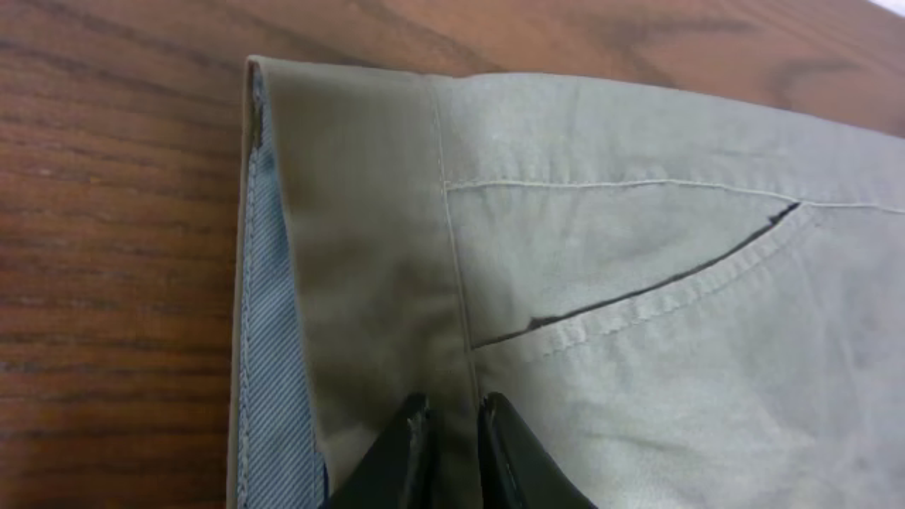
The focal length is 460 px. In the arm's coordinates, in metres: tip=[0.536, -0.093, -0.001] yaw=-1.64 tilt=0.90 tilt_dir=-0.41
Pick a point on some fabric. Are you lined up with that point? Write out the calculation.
Fabric: pixel (601, 248)
Where the gripper would land if lowered vertically: (432, 418)
Gap right in the image ≈ 0.053 m
Gap up in the image ≈ 0.050 m
Image right, in the arm's axes = (cos(yaw), sin(yaw)) = (cos(-1.64), sin(-1.64)) = (-0.069, -0.998)
Image up, in the arm's axes = (-sin(yaw), cos(yaw)) = (0.998, -0.069)
Move = gap right · image right + gap up · image up = 0.053 · (-0.069, -0.998) + 0.050 · (0.998, -0.069) = (0.046, -0.056) m
Goal = tip + move = (0.536, -0.093) + (0.046, -0.056) = (0.582, -0.149) m
Length of the move = √(0.046² + (-0.056)²) = 0.072 m
Lined up (within 0.02 m)? 0.072 ≥ 0.02, so no
